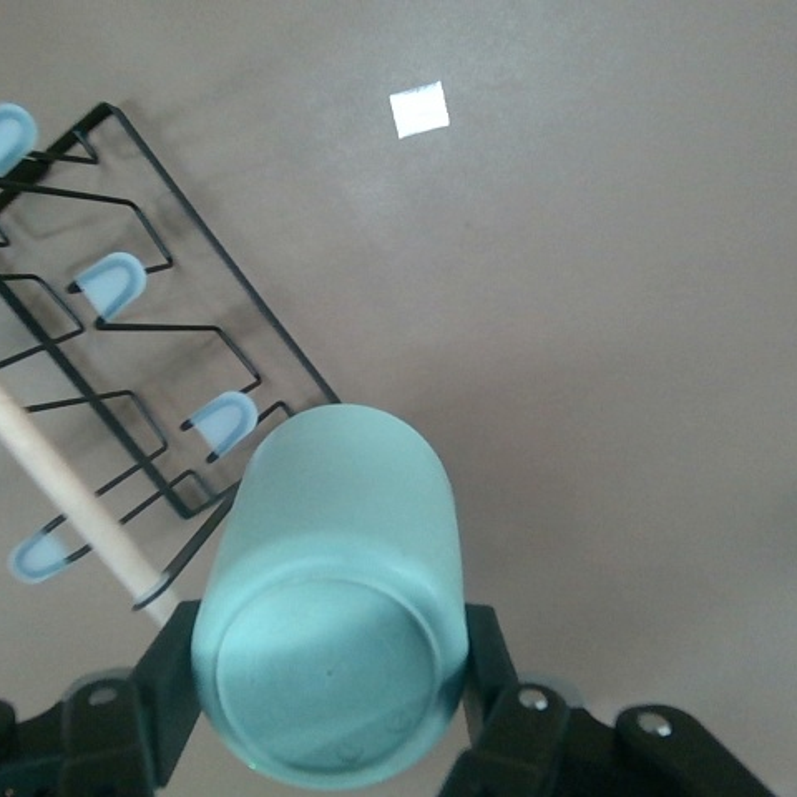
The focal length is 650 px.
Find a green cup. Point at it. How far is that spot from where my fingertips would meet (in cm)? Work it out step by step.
Where the fingertips would meet: at (340, 635), depth ≈ 16.4 cm
Green cup: at (331, 581), depth ≈ 12.4 cm
Forward = object depth − fingertip depth = 12.4 − 16.4 = -4.0 cm
Right of the fingertips ≈ 0.1 cm
Down from the fingertips ≈ -2.5 cm
Straight-line distance = √(forward² + right² + down²) = √((-4.0)² + 0.1² + (-2.5)²) = 4.7 cm
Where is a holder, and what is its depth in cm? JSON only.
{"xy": [98, 374], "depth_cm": 41.2}
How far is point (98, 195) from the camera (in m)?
0.383
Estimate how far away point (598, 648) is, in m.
0.431
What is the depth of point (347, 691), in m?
0.128
